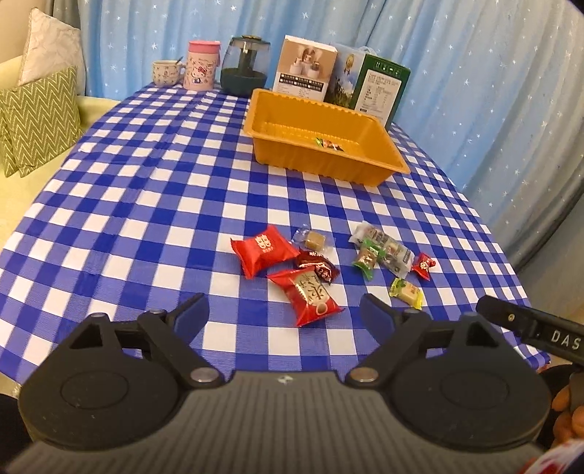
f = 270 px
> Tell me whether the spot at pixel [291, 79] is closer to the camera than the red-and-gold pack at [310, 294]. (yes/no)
no
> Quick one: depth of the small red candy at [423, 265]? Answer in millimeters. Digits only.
318
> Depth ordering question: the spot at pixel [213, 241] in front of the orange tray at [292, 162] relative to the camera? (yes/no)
yes
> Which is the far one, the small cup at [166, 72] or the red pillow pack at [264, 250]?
small cup
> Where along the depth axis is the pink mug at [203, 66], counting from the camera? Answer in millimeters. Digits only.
593
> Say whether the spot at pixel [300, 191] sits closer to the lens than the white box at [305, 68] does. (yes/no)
yes
